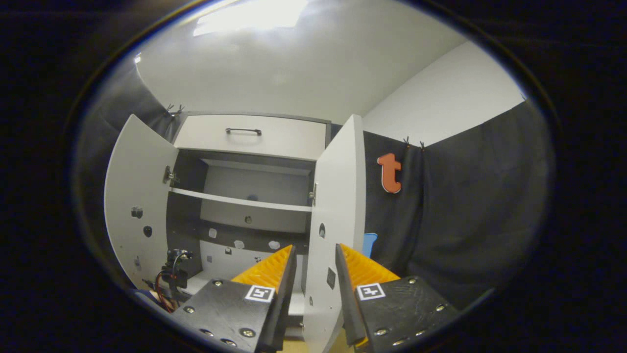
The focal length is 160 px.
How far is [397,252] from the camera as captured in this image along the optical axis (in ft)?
2.485

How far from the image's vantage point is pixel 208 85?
1289 mm

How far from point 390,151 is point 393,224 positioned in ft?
1.662

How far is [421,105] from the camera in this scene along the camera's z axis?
1.165m

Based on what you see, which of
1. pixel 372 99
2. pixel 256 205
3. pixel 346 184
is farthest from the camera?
pixel 372 99

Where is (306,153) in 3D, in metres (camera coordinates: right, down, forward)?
(-0.024, -0.085, 0.441)

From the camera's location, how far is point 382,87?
60.36 inches

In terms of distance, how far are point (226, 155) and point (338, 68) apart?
5.455 feet

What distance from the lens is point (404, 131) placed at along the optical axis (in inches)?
52.92

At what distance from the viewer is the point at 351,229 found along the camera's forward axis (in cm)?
17.6

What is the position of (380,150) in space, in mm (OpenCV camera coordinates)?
(402, -203, 887)

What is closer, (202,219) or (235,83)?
(202,219)

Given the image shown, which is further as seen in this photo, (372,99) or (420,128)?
(372,99)

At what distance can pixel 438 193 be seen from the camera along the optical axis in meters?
0.727

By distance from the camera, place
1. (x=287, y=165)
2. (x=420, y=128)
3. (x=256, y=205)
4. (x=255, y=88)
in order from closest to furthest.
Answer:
1. (x=256, y=205)
2. (x=287, y=165)
3. (x=420, y=128)
4. (x=255, y=88)

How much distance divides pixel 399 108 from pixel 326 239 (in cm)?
184.5

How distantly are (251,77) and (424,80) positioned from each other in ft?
6.491

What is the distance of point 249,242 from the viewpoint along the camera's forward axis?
580mm

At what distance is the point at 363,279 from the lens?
0.267ft

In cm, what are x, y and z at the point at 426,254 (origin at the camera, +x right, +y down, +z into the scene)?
(66.0, 50.2, 66.3)

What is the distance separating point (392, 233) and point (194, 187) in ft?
3.341

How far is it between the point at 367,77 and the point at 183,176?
2002 millimetres

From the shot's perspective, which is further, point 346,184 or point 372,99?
point 372,99
